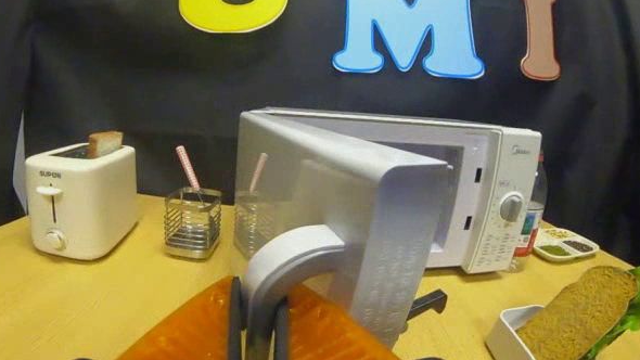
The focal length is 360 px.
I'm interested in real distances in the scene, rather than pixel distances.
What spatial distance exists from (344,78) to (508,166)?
435 millimetres

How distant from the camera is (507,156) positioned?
416 millimetres

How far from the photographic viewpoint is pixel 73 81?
71.9 centimetres

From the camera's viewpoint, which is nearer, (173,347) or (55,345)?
(173,347)

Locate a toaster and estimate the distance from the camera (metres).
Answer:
(82, 200), 0.403 metres

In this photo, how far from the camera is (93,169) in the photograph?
41.0 cm

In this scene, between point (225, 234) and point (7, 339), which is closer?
point (7, 339)

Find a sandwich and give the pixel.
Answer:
(586, 317)

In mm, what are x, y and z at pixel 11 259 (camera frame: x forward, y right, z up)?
(356, -429, -152)

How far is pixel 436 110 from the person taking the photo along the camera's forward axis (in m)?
0.740

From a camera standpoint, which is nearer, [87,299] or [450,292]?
[87,299]

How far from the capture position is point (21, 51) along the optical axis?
632 millimetres

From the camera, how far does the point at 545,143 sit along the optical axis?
764 millimetres

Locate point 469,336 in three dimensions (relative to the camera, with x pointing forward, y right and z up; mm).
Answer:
(347, 178, -208)

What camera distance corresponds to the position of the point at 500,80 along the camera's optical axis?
722 mm

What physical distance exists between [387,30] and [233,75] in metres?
0.362

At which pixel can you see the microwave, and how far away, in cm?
(486, 192), 44.4 cm

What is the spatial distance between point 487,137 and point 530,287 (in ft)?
0.865

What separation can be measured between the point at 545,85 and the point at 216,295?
0.903 metres

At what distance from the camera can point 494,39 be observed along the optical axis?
2.280 feet
